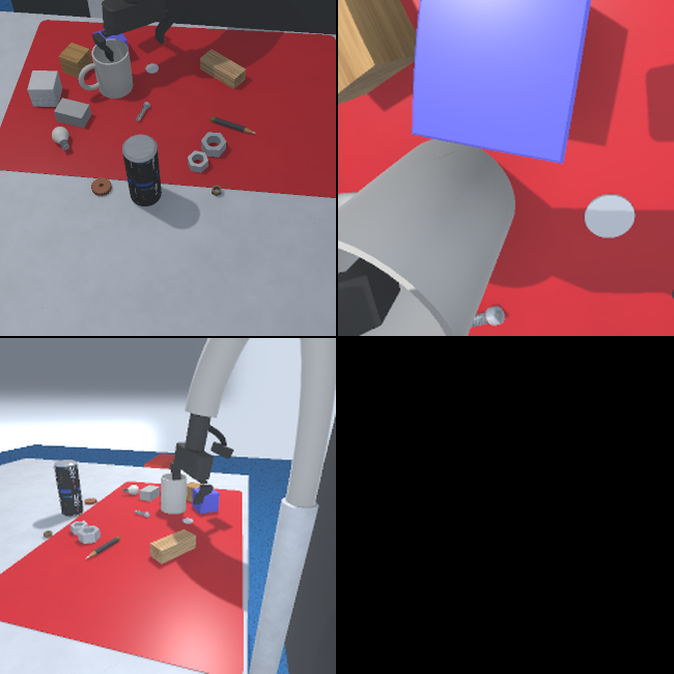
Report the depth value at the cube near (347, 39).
4.4 inches
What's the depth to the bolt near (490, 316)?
7.9 inches
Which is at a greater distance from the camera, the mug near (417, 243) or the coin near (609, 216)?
the coin
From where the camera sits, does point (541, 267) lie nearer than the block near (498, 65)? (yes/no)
no
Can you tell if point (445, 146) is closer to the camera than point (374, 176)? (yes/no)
yes
